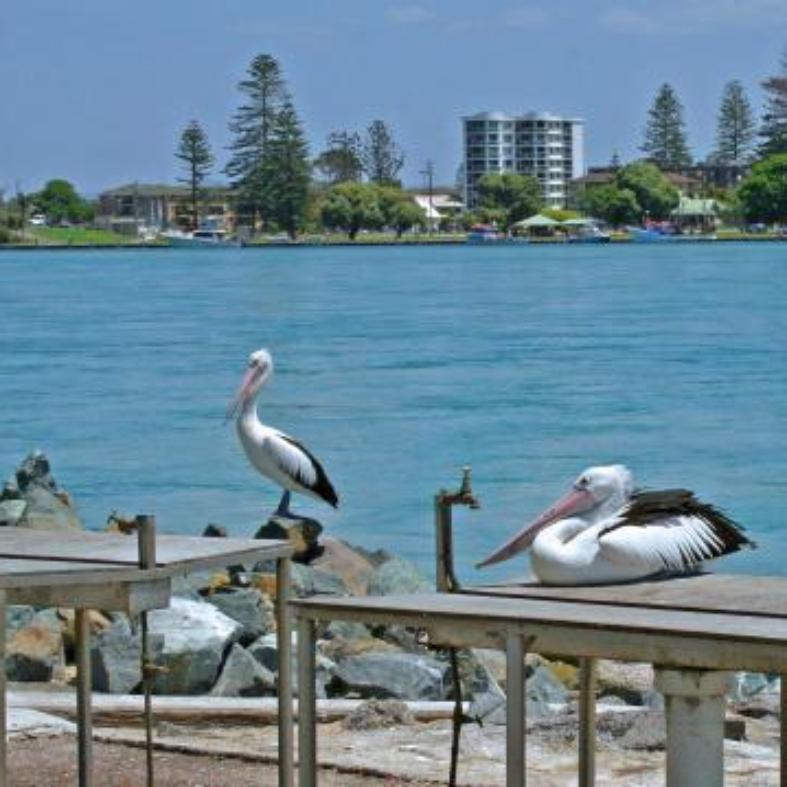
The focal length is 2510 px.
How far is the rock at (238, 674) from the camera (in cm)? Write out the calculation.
Edges: (208, 692), (274, 692)
True size: about 26.0 cm
Size in pixels = 274 - 208 = 66 px
Depth = focal length * true size / size in pixels = 2510 * 26.0 / 66 = 988.8 cm
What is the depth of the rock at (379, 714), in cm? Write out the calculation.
Edges: (341, 721), (413, 712)
True size: about 25.8 cm
Size in pixels = sqrt((413 - 341)^2 + (721 - 712)^2) = 73 px
Depth = focal length * true size / size in pixels = 2510 * 25.8 / 73 = 887.1 cm
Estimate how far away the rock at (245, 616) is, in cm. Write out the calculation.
Edges: (223, 589), (261, 636)
True size: about 27.2 cm
Size in pixels = sqrt((261 - 223)^2 + (636 - 589)^2) = 60 px
Depth = focal length * true size / size in pixels = 2510 * 27.2 / 60 = 1137.9 cm
